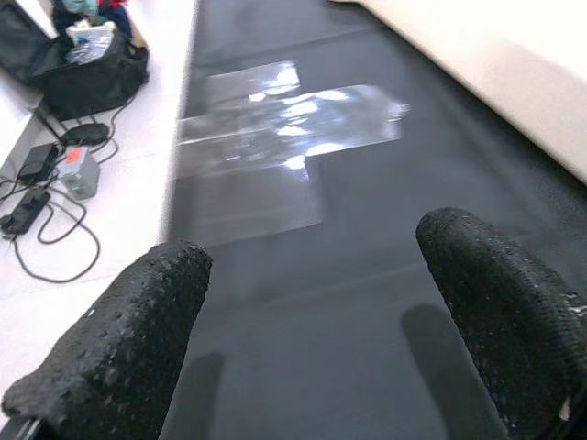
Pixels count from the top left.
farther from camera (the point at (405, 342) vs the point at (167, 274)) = the point at (405, 342)
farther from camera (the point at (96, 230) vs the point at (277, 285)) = the point at (96, 230)
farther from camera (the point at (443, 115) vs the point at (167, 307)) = the point at (443, 115)
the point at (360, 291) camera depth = 0.15m
